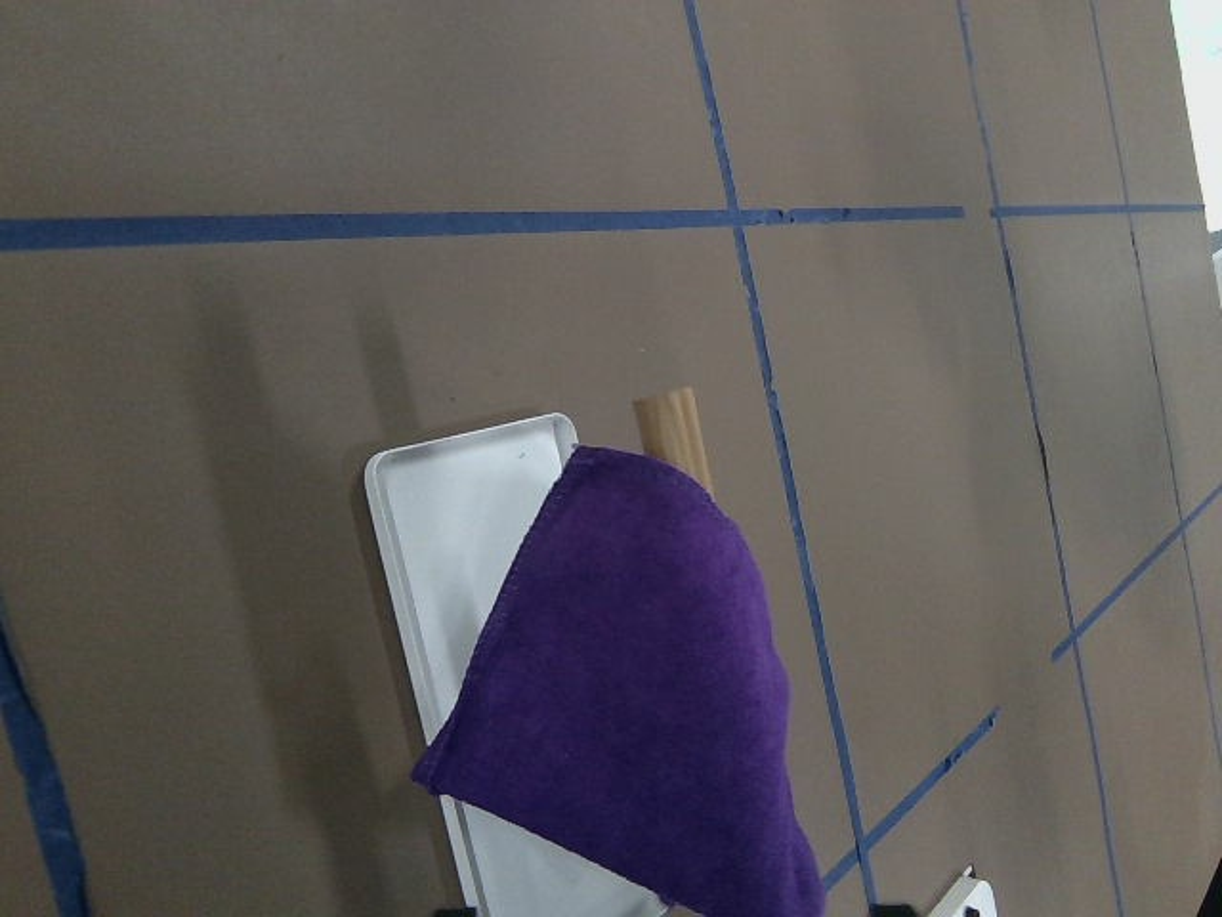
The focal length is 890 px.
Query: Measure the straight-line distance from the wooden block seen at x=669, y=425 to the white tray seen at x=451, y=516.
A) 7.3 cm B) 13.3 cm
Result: B
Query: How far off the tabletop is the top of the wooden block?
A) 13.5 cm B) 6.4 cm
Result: A
